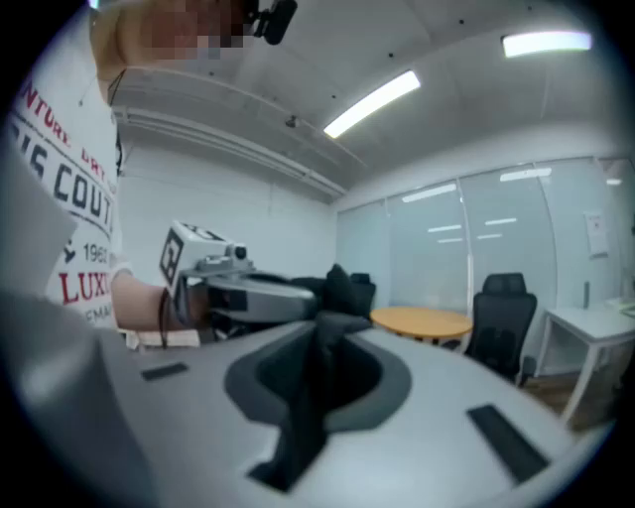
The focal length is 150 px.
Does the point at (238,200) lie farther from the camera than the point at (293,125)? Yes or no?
yes
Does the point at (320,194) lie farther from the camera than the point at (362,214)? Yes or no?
yes
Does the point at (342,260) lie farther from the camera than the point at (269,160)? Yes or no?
yes
